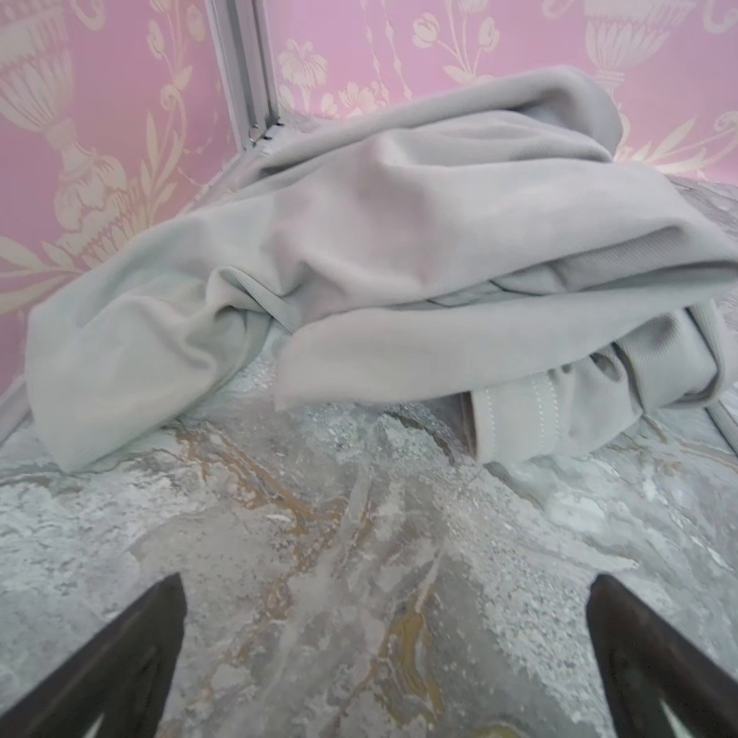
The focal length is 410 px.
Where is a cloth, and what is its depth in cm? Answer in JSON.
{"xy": [408, 256], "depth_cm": 16.7}
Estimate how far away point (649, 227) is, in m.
0.14
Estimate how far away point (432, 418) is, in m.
0.20
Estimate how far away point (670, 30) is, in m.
0.31
